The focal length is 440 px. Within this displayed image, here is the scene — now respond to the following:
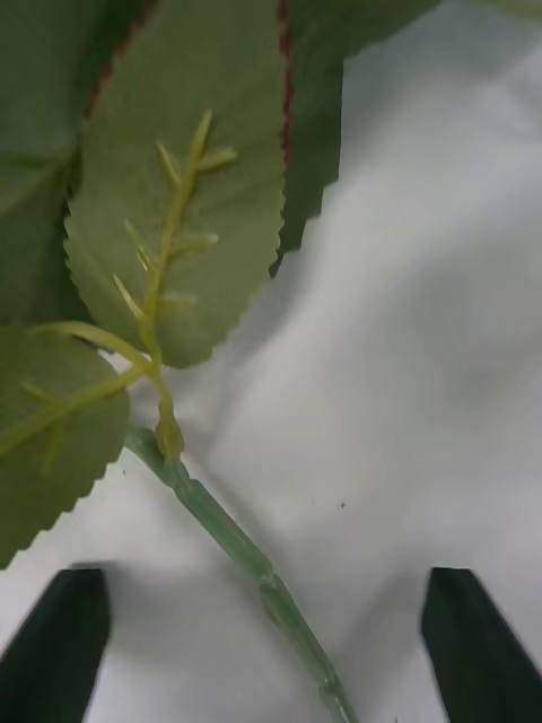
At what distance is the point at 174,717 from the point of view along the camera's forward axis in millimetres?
114

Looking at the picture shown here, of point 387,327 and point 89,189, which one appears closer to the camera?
point 89,189

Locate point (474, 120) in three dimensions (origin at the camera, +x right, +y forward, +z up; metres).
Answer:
(0.041, 0.088, 0.048)

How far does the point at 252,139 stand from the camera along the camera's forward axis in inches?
2.53

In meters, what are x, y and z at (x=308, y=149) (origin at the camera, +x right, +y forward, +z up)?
(0.008, 0.085, 0.041)

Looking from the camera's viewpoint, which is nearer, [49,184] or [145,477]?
[49,184]

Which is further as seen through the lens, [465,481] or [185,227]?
[465,481]

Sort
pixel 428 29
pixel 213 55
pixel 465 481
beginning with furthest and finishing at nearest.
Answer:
pixel 465 481
pixel 428 29
pixel 213 55

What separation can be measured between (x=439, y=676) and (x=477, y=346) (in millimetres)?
75

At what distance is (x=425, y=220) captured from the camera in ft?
0.30

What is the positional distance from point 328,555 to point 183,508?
0.04 metres

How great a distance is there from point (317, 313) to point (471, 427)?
46 millimetres

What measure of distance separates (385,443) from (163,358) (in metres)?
0.06

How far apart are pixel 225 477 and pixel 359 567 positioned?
0.04 meters

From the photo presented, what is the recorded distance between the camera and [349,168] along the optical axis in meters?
0.09

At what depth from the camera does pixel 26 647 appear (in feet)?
0.27

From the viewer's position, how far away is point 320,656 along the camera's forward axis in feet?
0.37

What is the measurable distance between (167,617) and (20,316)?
0.08 metres

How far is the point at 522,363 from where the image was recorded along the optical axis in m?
0.10

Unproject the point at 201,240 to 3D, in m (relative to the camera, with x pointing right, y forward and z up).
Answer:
(-0.011, 0.070, 0.019)

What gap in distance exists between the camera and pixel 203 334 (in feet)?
0.25

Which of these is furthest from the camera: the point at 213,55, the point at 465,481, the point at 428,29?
the point at 465,481

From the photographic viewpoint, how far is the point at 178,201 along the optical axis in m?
0.07
